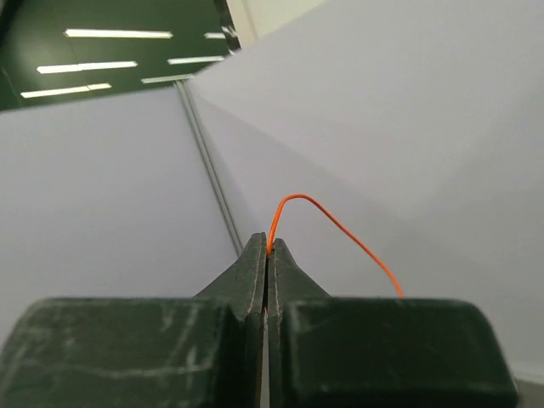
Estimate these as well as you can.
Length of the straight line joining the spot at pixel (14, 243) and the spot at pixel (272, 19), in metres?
The distance is about 2.183 m.
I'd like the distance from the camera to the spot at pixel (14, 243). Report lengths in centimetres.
Estimated at 75.9 cm.
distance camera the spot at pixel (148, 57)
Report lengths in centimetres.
359.5 cm from the camera.
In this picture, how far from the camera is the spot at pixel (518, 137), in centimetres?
About 61.4 cm from the camera.
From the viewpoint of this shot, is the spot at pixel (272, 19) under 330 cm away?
yes
